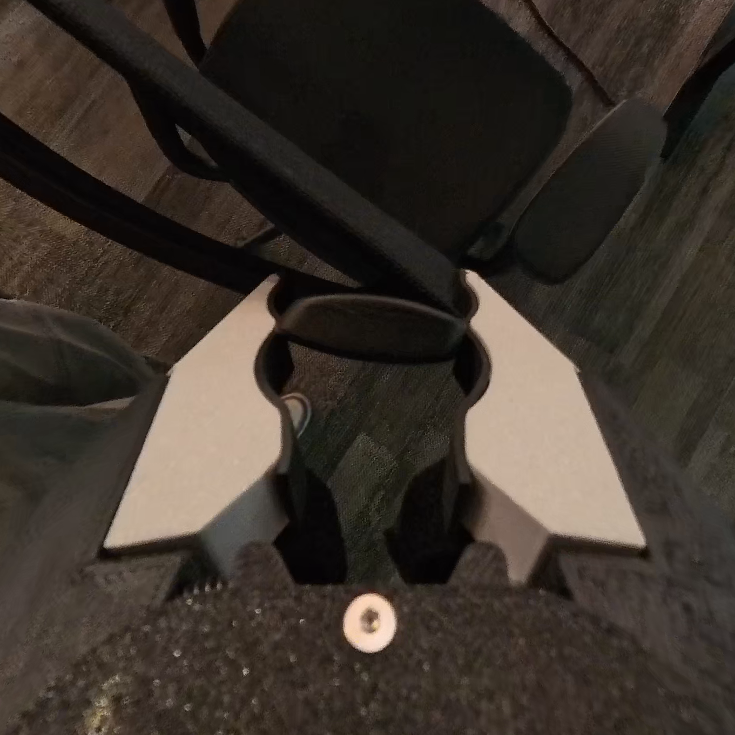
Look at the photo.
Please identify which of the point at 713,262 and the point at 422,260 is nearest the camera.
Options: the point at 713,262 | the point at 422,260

the point at 422,260

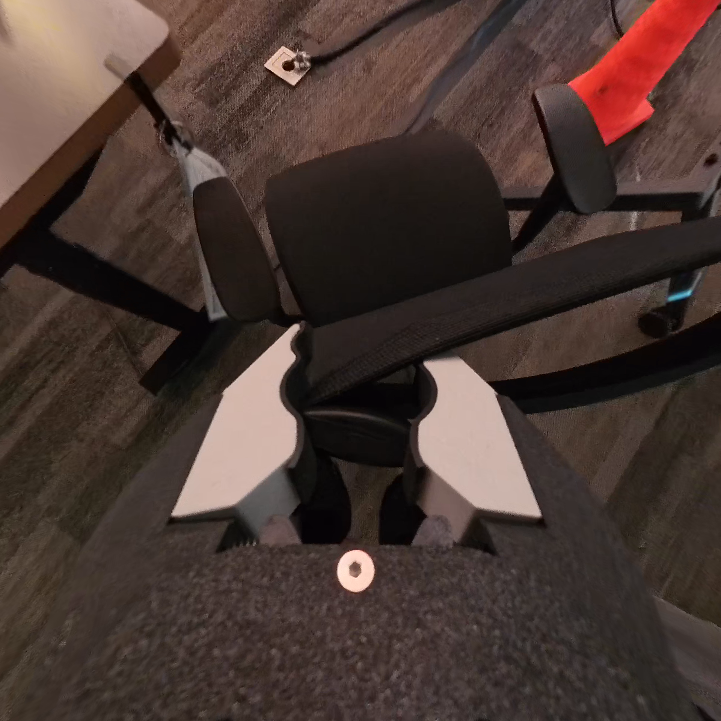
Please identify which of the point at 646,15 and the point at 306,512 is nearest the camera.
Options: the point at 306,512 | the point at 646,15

the point at 306,512

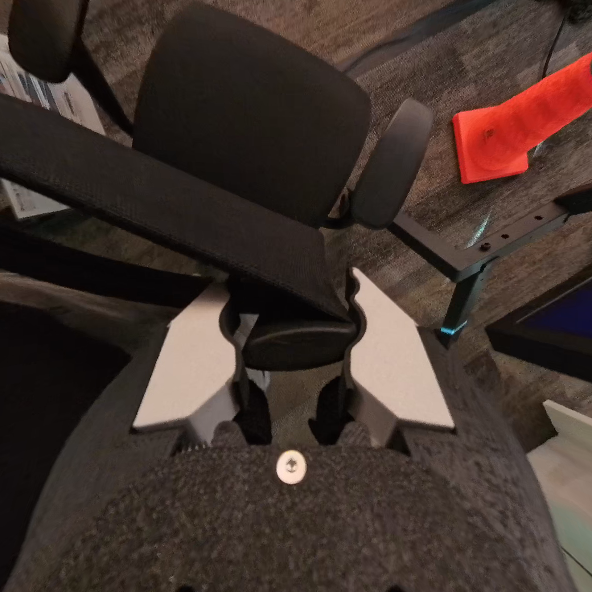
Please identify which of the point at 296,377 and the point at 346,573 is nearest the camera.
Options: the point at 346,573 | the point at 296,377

the point at 346,573

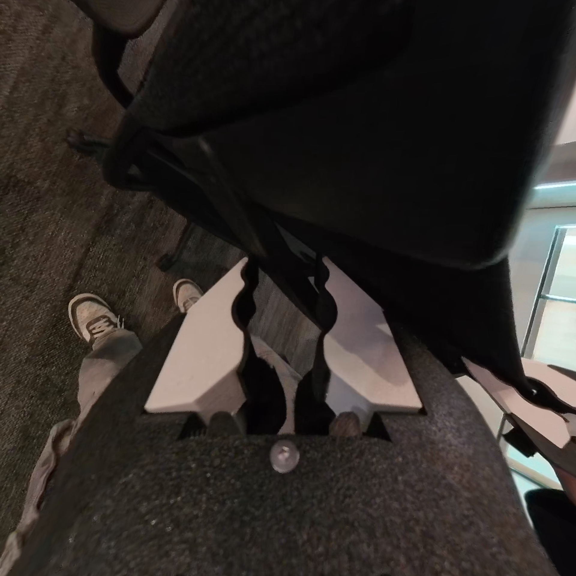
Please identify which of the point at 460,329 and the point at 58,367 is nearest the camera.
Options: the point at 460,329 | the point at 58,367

the point at 460,329

